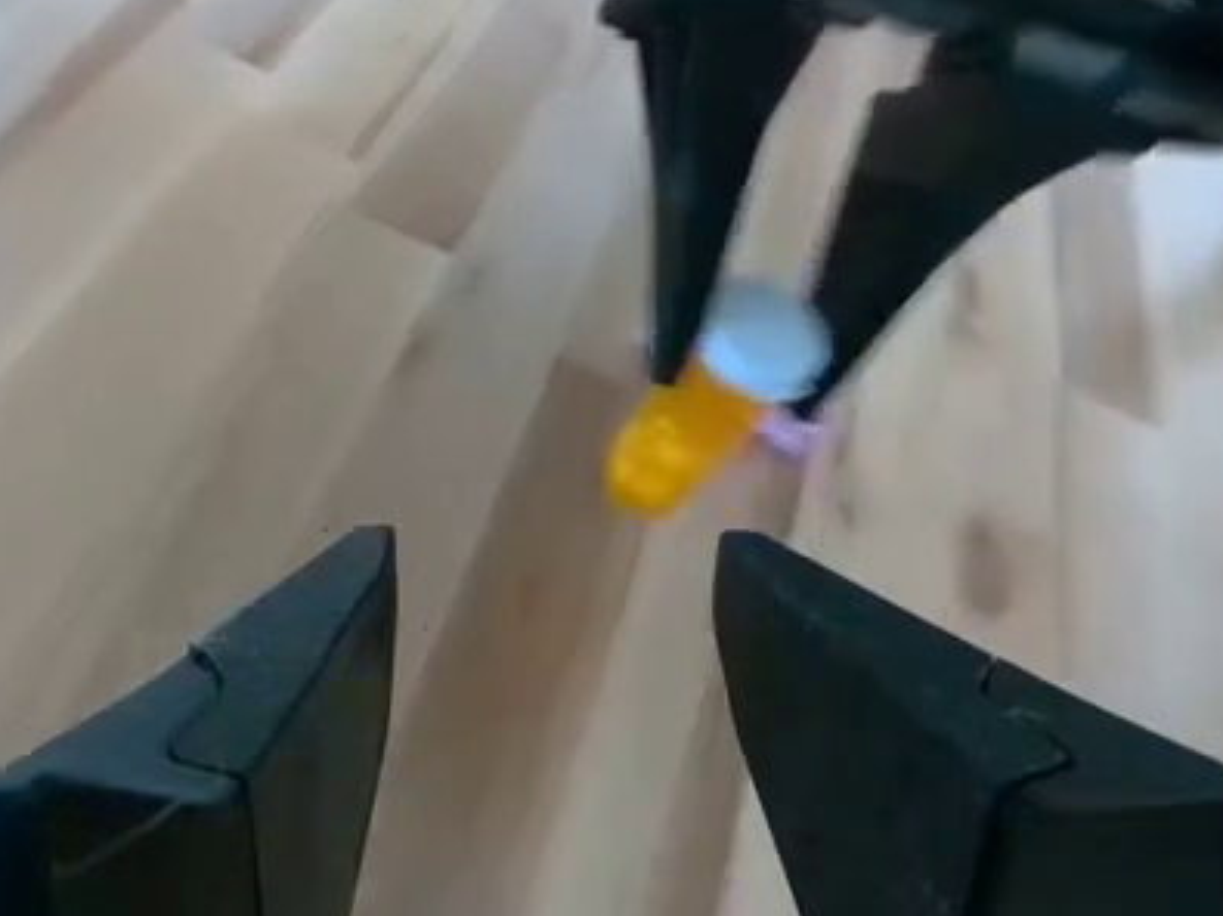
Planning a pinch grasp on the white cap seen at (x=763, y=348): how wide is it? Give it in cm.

2.6 centimetres

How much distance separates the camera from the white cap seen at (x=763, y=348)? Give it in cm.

20.5 centimetres

